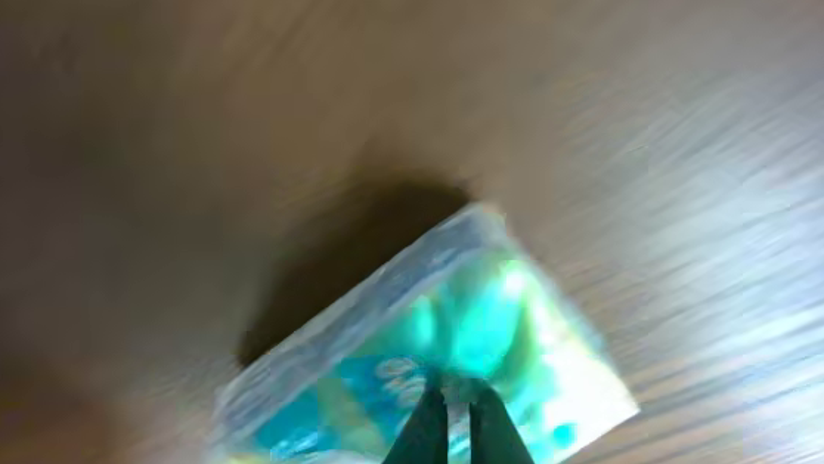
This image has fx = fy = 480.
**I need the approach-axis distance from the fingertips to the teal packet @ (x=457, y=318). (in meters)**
0.006m

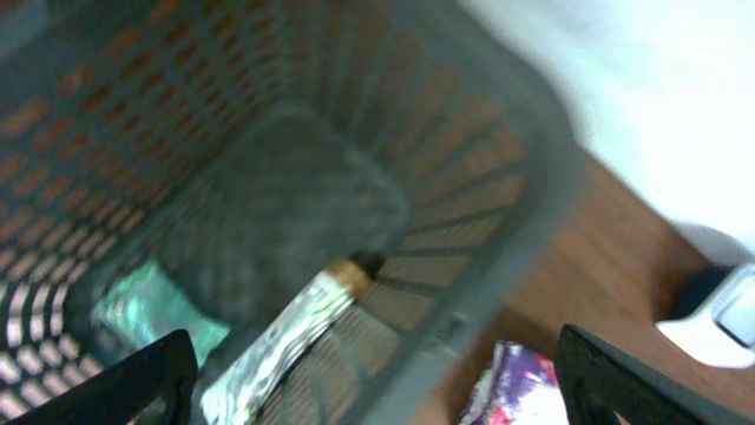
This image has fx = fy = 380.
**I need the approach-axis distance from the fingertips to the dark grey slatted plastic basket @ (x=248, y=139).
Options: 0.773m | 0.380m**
0.380m

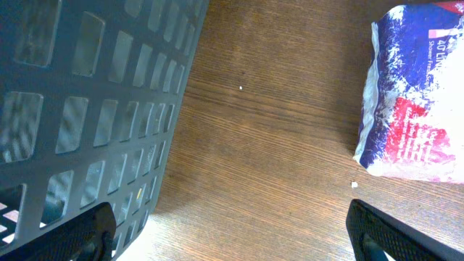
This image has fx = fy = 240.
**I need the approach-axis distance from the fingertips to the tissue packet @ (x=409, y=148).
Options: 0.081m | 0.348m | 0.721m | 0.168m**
0.081m

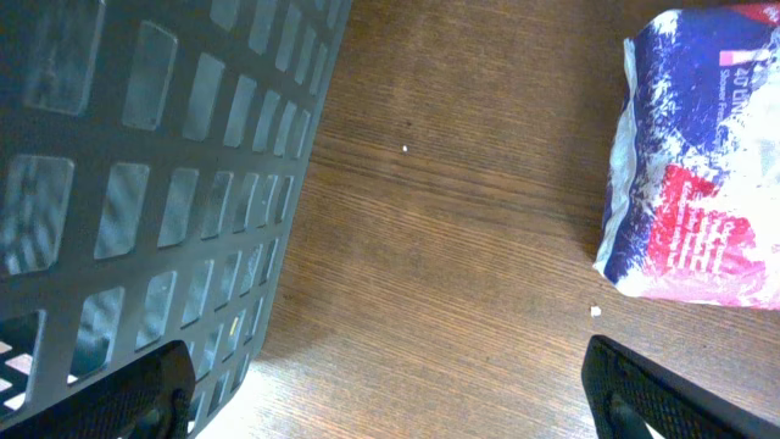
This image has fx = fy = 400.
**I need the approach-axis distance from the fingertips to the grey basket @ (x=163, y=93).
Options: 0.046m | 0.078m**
0.046m

